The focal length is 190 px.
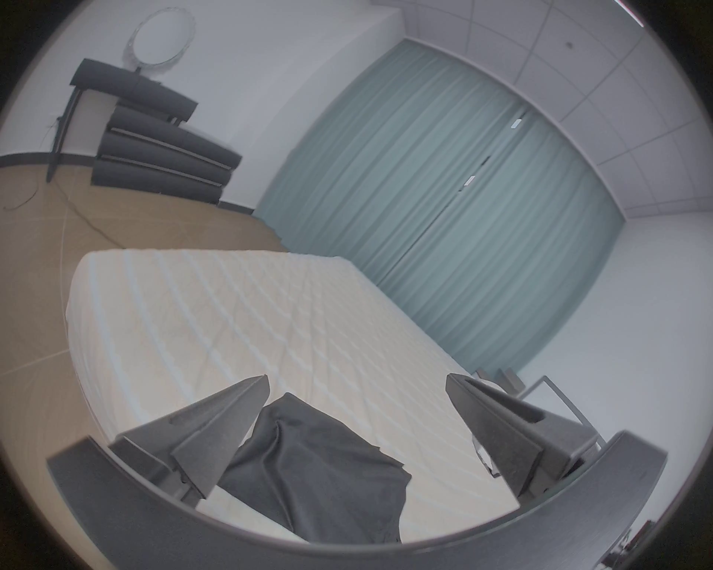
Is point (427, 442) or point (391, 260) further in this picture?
point (391, 260)

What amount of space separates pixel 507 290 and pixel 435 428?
147.8 cm

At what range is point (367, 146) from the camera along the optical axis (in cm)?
155.3

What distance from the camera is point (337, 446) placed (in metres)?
0.259

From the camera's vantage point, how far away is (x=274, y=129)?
1429 millimetres

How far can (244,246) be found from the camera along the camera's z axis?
1415 millimetres

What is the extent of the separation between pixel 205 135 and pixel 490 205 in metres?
2.477

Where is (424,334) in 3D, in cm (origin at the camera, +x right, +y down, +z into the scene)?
(51.2, 36.4, 137.6)

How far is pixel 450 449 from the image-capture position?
45.2 cm

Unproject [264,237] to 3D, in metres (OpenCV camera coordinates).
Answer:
(-0.927, -0.490, 1.797)

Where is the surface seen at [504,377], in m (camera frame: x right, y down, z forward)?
(1.464, 0.905, 1.497)

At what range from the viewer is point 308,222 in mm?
1830

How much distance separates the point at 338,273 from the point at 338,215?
0.877 meters

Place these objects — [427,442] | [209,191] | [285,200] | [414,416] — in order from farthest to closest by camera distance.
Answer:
[285,200], [209,191], [414,416], [427,442]

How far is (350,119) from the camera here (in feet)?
5.066

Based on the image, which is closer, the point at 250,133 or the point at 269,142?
the point at 250,133

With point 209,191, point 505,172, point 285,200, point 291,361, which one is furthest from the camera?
point 285,200

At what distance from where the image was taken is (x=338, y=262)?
131.8cm

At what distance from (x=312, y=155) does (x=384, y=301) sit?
1614mm

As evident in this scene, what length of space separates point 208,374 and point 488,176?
206.4 cm

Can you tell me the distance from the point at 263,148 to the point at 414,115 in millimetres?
1471

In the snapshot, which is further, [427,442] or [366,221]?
[366,221]

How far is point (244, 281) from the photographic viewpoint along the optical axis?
476 mm
